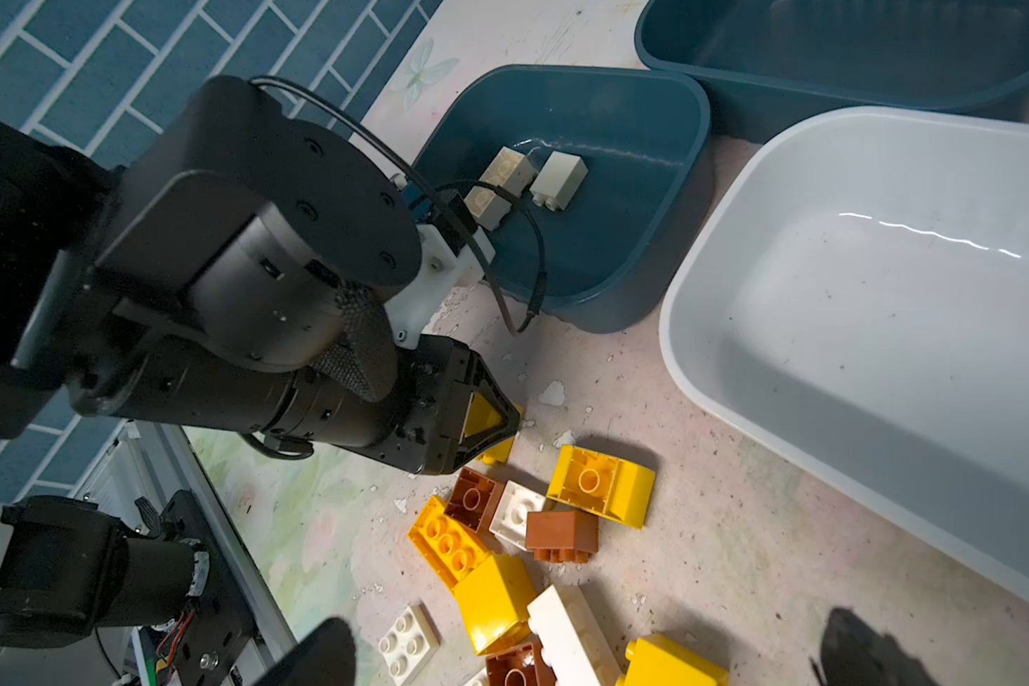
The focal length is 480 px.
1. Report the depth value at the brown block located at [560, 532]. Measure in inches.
10.3 inches.
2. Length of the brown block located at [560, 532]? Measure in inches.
1.6 inches.
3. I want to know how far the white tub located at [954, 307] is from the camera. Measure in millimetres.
241 millimetres.
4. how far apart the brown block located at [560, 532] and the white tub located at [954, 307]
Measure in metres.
0.230 metres.
